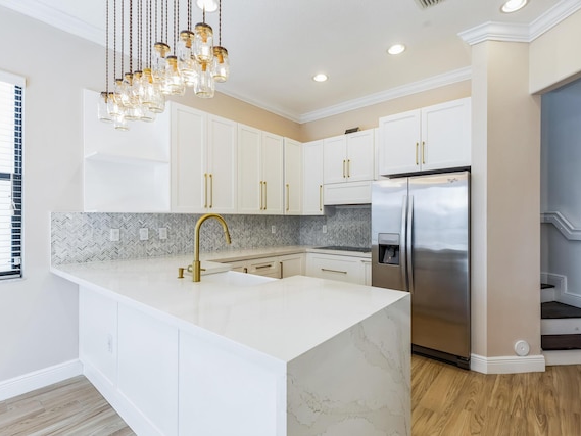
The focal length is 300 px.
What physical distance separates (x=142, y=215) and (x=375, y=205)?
2298mm

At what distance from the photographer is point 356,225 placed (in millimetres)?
3994

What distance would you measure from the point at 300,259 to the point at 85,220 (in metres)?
2.29

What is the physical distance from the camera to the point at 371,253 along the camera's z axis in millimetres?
3187

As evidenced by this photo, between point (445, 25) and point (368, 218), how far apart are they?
2.19 meters

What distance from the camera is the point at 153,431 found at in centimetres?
152

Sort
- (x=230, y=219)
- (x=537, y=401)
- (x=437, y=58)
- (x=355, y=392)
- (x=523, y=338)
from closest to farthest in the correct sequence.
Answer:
(x=355, y=392), (x=537, y=401), (x=523, y=338), (x=437, y=58), (x=230, y=219)

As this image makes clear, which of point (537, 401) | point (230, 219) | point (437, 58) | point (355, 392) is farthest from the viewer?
point (230, 219)

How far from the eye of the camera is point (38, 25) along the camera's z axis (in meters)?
2.29

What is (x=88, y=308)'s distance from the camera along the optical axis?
2318 millimetres

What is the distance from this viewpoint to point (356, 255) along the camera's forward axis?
3.37 meters

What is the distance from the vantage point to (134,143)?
2736 millimetres

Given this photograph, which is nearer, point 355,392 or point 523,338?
point 355,392

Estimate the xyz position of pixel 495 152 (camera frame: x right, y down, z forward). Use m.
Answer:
(1.72, -0.55, 2.43)

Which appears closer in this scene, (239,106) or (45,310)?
(45,310)

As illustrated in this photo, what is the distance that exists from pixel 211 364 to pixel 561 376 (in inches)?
112

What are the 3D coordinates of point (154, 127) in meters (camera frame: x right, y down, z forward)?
(-1.29, -0.87, 2.87)

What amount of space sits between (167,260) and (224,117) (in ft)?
5.76

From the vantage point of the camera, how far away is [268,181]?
3752mm

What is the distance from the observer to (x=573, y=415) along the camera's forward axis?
1.87 meters

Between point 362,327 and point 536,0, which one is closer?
point 362,327

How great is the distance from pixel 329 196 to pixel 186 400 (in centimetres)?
295

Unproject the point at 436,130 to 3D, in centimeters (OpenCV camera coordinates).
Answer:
(139, -84, 278)
